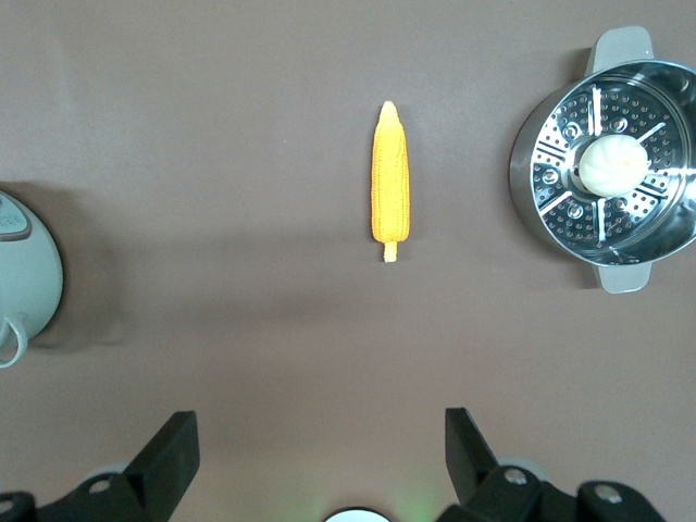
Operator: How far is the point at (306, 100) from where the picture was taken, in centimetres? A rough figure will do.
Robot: Roughly 56 cm from the viewpoint.
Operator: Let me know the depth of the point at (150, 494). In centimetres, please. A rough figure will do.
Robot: Around 12 cm.
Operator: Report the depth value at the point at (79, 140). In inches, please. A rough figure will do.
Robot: Around 23 in.
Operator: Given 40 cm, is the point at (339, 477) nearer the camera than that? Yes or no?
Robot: No.
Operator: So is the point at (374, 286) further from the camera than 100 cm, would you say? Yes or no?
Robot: No.
